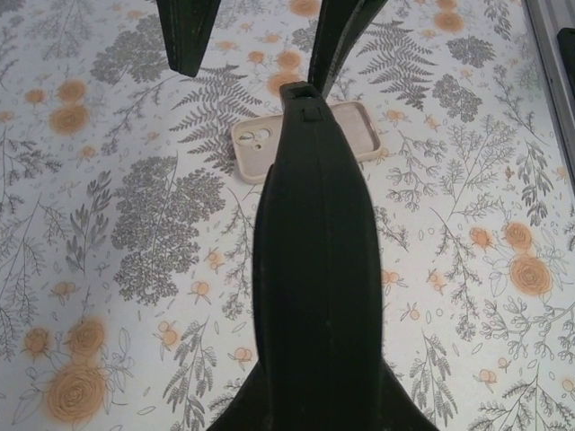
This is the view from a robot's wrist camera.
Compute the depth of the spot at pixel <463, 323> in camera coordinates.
Its depth is about 33.0 centimeters.
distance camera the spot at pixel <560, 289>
Its depth is about 34.3 centimeters.
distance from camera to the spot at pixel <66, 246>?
It's roughly 36.7 centimeters from the lens.
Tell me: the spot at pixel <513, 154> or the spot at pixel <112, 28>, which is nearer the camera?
The spot at pixel <513, 154>, it seems.
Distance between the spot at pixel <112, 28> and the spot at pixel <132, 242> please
Just about 30.1 centimeters.
